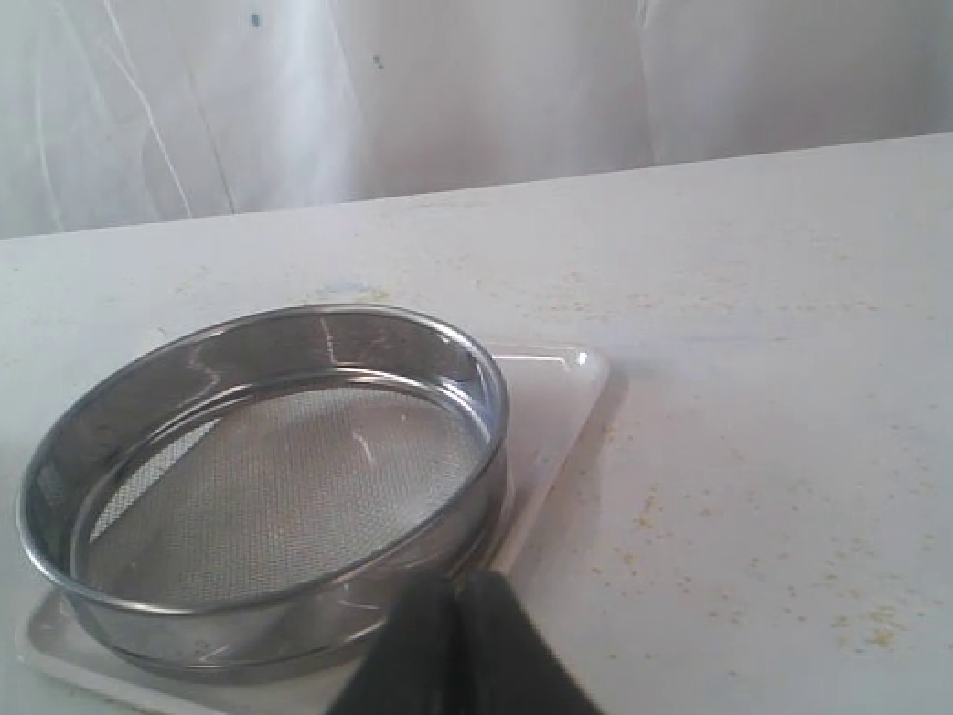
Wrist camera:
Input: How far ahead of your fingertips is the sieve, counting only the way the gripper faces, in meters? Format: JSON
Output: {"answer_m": 0.280}
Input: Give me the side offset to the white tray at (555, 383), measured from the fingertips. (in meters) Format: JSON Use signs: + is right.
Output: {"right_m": 0.062}
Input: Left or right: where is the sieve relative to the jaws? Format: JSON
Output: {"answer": "left"}
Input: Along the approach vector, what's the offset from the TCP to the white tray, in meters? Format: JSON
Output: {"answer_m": 0.338}
